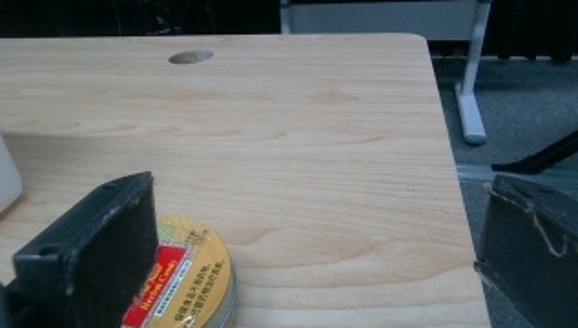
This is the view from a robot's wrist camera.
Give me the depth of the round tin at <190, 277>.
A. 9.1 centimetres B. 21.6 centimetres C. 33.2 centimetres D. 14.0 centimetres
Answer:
D. 14.0 centimetres
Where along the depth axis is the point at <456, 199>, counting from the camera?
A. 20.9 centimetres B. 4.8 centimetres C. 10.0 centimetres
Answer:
A. 20.9 centimetres
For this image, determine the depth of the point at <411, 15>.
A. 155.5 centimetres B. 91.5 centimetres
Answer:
A. 155.5 centimetres
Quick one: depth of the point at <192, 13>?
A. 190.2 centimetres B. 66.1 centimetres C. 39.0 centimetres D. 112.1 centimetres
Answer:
A. 190.2 centimetres
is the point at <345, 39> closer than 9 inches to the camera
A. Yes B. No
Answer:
B. No
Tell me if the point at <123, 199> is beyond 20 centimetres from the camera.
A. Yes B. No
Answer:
B. No
